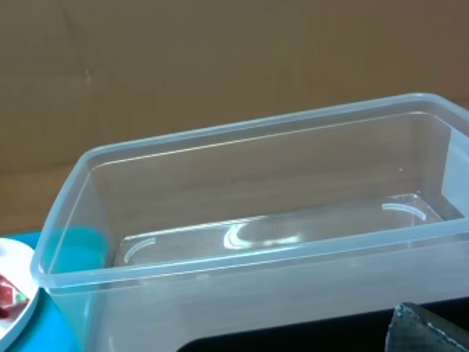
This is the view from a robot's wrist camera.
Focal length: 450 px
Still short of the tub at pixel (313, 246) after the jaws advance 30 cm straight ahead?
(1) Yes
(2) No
2
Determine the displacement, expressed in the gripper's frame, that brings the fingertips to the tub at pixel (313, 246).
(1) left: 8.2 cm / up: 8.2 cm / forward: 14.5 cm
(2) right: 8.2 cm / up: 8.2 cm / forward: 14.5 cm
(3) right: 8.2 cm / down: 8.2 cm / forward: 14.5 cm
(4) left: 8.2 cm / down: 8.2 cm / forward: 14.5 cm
3
